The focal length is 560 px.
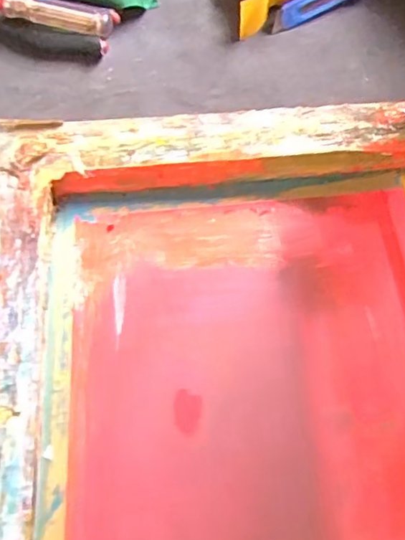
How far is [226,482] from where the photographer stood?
0.360 metres

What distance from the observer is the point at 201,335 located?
1.277ft

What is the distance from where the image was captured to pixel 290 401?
0.373 metres

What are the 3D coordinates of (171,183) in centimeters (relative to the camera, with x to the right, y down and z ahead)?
(-2.3, -6.4, 41.3)

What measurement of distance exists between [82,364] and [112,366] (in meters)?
0.020

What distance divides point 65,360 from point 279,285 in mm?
153

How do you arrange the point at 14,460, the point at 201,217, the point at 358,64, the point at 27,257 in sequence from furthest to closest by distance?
1. the point at 358,64
2. the point at 201,217
3. the point at 27,257
4. the point at 14,460

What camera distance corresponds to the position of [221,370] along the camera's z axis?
1.252 feet

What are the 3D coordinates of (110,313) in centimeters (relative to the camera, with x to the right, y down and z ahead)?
(-6.3, 2.9, 39.4)

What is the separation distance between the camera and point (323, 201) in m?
0.416

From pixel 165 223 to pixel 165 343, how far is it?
8.8cm

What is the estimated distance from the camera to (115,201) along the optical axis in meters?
0.418

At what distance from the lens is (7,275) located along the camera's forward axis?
1.213 feet

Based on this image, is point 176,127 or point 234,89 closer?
point 176,127

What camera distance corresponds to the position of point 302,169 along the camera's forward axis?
40.9 cm

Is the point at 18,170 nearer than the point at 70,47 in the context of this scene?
Yes

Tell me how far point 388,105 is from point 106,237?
0.229 metres

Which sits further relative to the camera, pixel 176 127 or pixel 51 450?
pixel 176 127

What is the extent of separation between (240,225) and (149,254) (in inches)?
2.73

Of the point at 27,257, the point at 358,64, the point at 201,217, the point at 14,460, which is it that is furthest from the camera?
the point at 358,64

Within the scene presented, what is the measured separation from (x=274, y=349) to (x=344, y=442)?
7.2cm

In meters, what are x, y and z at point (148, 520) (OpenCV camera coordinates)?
(-0.032, 0.149, 0.352)

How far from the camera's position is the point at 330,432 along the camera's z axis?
0.364 metres
